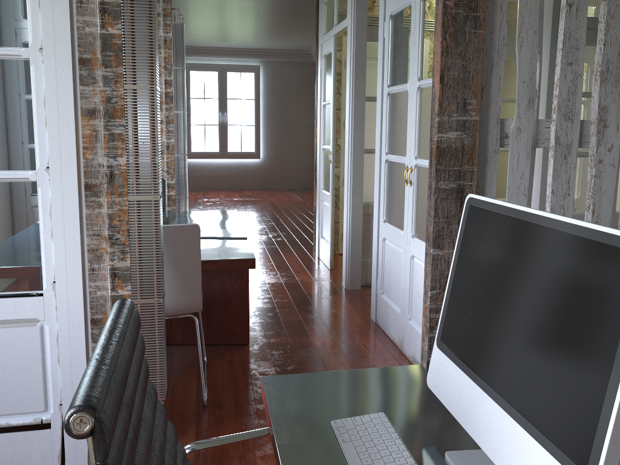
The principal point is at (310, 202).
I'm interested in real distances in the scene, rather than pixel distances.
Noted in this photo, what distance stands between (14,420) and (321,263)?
361 centimetres

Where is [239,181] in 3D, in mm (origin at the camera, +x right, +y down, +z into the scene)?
(-1543, -450, 11726)

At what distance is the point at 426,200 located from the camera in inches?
115

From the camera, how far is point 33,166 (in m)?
1.94

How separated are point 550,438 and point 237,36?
9.78 meters

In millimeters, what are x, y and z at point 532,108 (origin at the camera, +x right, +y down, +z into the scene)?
(911, -387, 2195)

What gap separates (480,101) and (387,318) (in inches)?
72.7

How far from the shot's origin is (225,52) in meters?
11.2

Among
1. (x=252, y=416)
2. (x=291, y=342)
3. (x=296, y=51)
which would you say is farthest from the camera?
(x=296, y=51)

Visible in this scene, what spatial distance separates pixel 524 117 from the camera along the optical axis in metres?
2.19

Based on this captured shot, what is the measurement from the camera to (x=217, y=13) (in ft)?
25.7

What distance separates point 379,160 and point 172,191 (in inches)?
90.4

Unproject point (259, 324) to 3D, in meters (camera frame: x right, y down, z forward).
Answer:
(-0.35, 0.84, 3.72)

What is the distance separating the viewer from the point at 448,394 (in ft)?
3.44

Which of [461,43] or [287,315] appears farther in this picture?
[287,315]

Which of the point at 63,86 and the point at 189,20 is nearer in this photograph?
the point at 63,86

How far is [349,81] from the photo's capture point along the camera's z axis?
4.32 m

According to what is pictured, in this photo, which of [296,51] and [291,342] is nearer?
[291,342]

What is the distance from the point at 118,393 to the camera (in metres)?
0.73

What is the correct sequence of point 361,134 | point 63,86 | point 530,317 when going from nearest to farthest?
point 530,317 < point 63,86 < point 361,134

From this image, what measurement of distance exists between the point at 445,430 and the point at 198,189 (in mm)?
10841

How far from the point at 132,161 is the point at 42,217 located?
1.27 feet

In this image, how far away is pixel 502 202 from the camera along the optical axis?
38.3 inches
